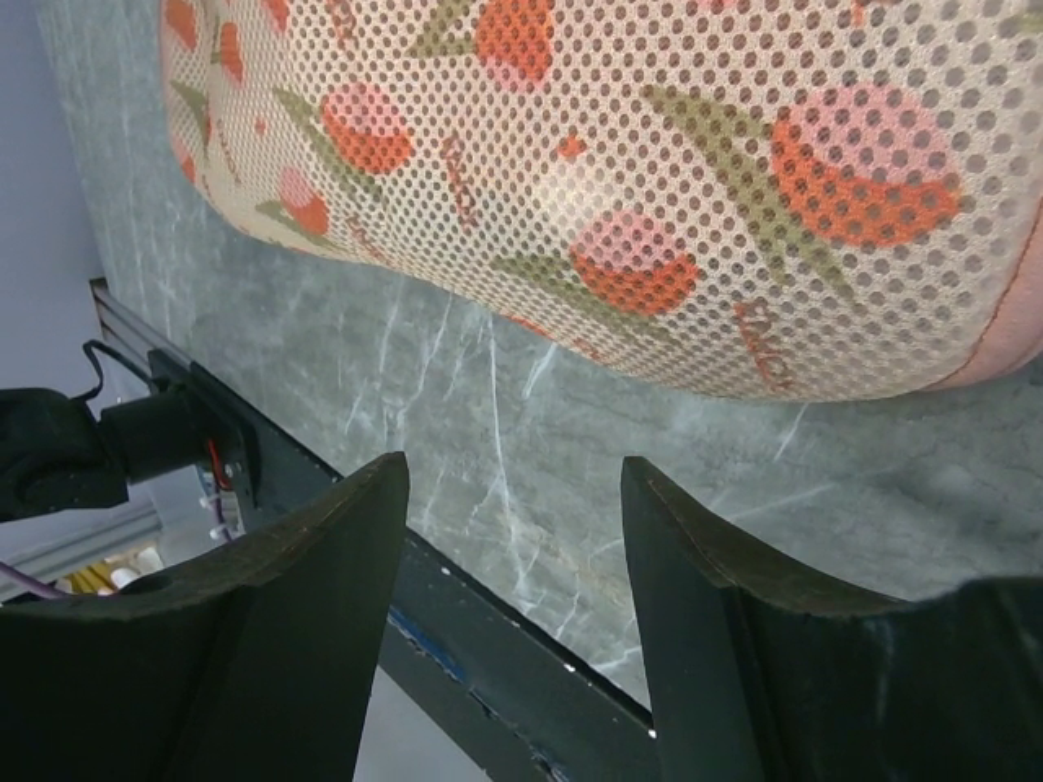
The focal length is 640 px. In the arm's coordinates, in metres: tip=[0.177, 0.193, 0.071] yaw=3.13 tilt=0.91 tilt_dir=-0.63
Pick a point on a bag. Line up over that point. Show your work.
Bag: at (652, 181)
Spot straight below the gripper: (666, 396)
Offset right in the image ≈ 0.024 m, ignoring height (the point only appears left of the landing spot because of the viewpoint)
Offset up in the image ≈ 0.063 m
Image right, in the arm's axes = (cos(yaw), sin(yaw)) = (cos(3.13), sin(3.13)) = (-1.000, 0.012)
Image up, in the arm's axes = (-sin(yaw), cos(yaw)) = (-0.012, -1.000)
Move = offset right × image right + offset up × image up = 0.024 × (-1.000, 0.012) + 0.063 × (-0.012, -1.000) = (-0.025, -0.063) m
New position = tip + move = (0.177, 0.193) + (-0.025, -0.063) = (0.152, 0.130) m
Length of the move = √((-0.025)² + (-0.063)²) = 0.068 m
Lined up before the move (within 0.02 m)? 0.068 ≥ 0.02, so no
